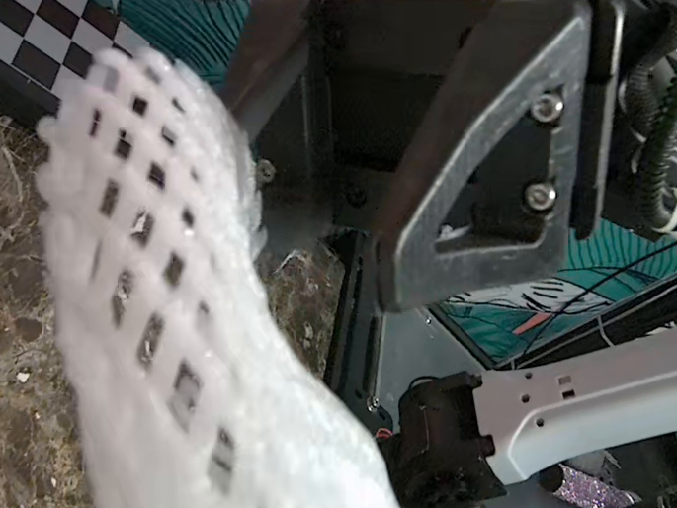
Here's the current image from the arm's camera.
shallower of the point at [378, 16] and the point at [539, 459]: point at [378, 16]
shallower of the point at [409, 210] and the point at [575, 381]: point at [409, 210]
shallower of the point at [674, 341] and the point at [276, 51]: point at [276, 51]
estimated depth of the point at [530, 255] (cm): 16.1
